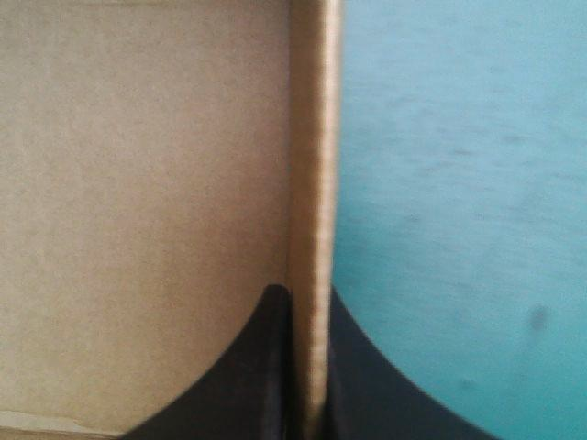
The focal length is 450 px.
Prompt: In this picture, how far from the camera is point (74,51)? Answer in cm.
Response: 15.7 cm

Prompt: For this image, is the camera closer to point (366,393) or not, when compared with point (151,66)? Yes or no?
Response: yes

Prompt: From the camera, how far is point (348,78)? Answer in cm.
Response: 18.3 cm

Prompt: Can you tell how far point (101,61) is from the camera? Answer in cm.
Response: 15.7 cm

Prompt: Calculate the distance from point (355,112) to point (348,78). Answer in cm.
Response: 1.4 cm

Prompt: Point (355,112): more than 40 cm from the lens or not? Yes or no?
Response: no

